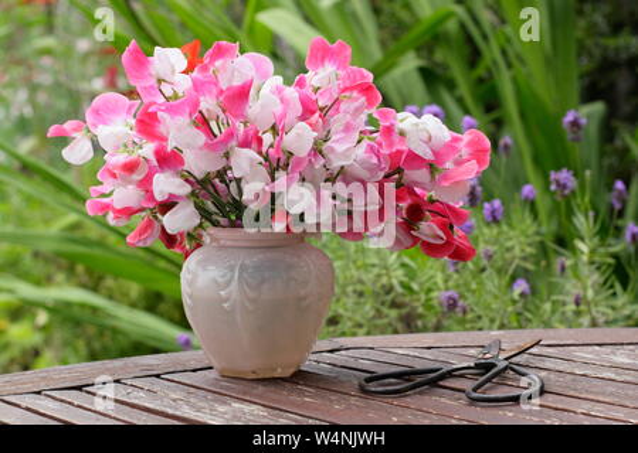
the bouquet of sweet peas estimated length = 1 ft
